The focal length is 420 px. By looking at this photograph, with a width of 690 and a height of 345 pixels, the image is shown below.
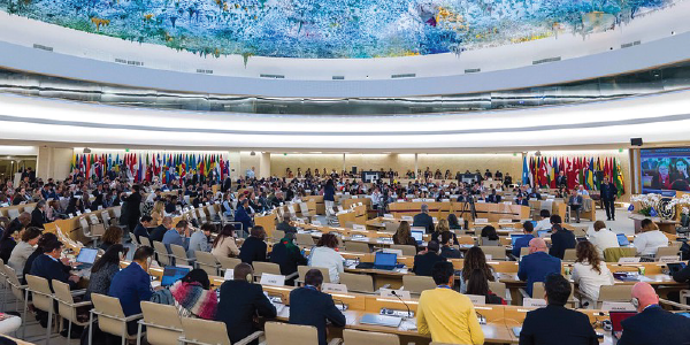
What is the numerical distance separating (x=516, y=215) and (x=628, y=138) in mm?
7121

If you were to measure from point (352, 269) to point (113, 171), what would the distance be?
2007 centimetres

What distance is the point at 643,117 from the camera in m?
16.9

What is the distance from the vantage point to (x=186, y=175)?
2436 centimetres

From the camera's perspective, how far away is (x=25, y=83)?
1678cm

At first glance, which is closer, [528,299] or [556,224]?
[528,299]

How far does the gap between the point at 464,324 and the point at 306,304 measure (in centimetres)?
142

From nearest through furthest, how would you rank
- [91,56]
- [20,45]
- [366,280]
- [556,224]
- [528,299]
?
[528,299] < [366,280] < [556,224] < [20,45] < [91,56]

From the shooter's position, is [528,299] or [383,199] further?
[383,199]

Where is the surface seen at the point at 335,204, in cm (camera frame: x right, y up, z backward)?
(-45, -147, -1964)

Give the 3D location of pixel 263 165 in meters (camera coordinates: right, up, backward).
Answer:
(-5.32, 0.49, -27.69)

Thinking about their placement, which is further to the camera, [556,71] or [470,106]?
[470,106]

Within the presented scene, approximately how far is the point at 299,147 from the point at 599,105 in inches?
623

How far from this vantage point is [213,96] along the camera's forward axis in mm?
23547

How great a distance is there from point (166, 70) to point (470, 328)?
21.4 meters

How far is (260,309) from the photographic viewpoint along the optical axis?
411 centimetres

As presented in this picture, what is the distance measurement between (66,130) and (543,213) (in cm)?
1997

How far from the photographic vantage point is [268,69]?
2502 centimetres

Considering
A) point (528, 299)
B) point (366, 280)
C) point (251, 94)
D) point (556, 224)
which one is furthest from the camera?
point (251, 94)

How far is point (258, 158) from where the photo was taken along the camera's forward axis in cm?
2748

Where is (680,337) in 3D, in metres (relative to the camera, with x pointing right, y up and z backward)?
(2.47, -1.22, -3.12)

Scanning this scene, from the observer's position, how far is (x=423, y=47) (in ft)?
77.3

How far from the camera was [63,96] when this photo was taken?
18.4m
